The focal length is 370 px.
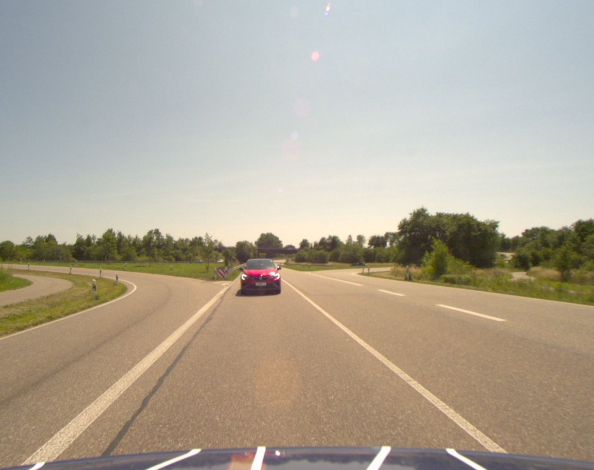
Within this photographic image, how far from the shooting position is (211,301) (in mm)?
14459

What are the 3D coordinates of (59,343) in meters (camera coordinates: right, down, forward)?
(-5.20, 2.36, 7.40)

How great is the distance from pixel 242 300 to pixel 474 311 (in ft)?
27.1

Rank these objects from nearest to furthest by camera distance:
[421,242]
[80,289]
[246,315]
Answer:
[246,315]
[80,289]
[421,242]

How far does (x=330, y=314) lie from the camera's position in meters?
10.7

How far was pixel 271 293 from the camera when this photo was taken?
17.1m

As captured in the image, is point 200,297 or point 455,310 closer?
point 455,310

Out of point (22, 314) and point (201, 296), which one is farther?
point (201, 296)

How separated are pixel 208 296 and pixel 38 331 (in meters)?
8.26

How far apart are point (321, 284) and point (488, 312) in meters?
11.8

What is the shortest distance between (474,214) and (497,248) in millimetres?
5589

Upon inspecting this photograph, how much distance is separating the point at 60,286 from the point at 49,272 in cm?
2178

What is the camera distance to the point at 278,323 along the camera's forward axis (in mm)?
9287

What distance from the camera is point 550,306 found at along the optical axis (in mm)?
11863

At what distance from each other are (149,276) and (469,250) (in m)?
36.5

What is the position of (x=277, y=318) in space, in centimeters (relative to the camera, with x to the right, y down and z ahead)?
(-62, 234, 1014)

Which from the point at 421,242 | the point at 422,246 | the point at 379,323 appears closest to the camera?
the point at 379,323

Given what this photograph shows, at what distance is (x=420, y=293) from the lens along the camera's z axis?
1605 centimetres

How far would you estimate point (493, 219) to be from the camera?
48.1 m

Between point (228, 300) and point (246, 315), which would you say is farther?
point (228, 300)

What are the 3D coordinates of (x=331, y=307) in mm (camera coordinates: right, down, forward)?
(1045, 2416, 12125)

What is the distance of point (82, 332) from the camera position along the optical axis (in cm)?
869

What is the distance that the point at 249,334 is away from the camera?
8.06m
